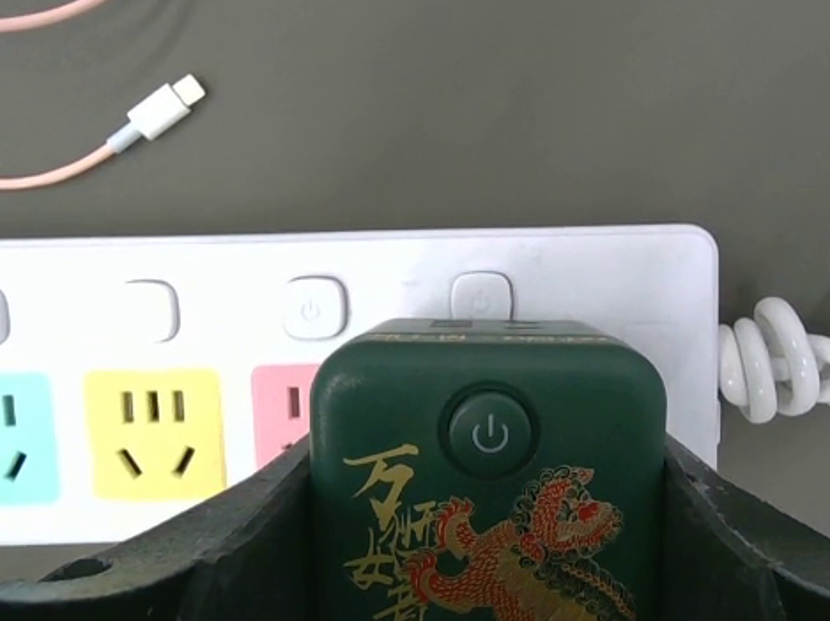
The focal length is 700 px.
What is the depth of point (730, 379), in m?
0.19
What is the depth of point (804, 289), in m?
0.21
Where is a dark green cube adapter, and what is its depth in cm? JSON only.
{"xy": [491, 453], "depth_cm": 10.8}
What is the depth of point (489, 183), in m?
0.20
